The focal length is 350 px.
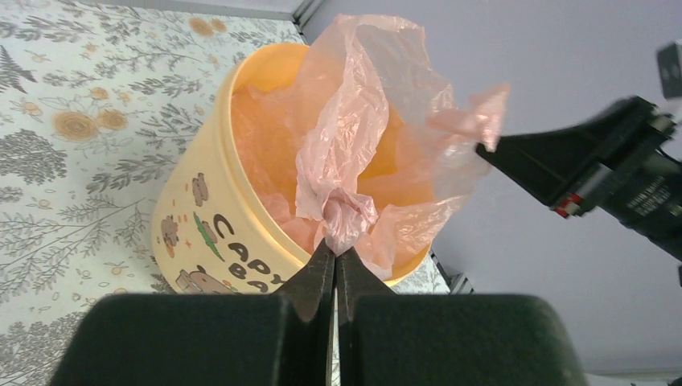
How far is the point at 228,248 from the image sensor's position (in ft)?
0.868

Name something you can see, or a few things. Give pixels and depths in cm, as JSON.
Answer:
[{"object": "bin", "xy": [241, 201], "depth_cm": 22.2}]

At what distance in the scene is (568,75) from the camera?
0.591m

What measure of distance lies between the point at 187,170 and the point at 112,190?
0.170 m

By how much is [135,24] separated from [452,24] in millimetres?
547

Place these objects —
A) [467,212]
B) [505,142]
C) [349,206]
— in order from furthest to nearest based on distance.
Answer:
[467,212], [505,142], [349,206]

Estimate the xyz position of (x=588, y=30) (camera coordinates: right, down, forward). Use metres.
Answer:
(0.400, -0.270, 0.556)

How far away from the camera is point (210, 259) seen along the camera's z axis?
0.945 feet

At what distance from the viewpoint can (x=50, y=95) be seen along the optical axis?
1.277ft

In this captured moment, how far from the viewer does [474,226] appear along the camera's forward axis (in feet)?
2.551

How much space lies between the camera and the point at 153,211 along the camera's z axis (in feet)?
1.354

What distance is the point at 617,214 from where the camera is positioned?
0.887 ft

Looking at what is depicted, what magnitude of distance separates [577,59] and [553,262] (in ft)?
1.291

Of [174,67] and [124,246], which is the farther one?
[174,67]

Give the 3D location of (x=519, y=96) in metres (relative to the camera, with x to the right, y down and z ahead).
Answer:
(0.331, -0.187, 0.644)

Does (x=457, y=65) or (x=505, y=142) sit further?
(x=457, y=65)

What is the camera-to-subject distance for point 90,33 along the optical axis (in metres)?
0.450

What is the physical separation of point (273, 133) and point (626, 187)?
27.7 centimetres
